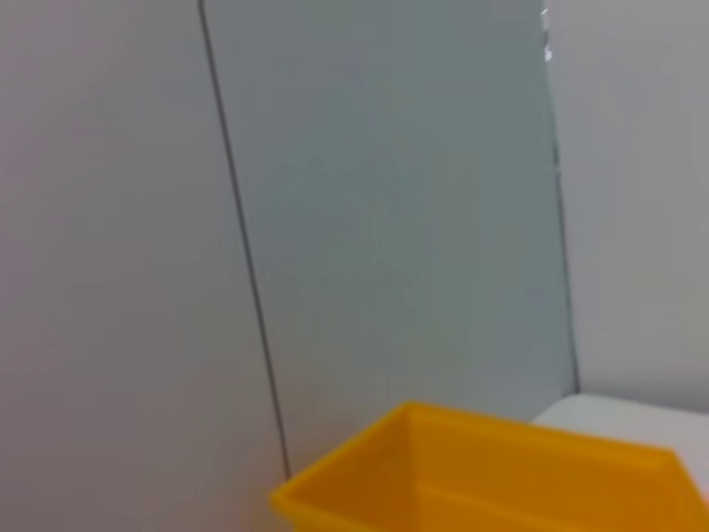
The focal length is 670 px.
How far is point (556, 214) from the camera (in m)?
0.722
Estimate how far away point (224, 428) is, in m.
0.437
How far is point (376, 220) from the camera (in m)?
0.526
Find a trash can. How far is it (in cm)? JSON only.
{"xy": [499, 476], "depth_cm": 45.1}
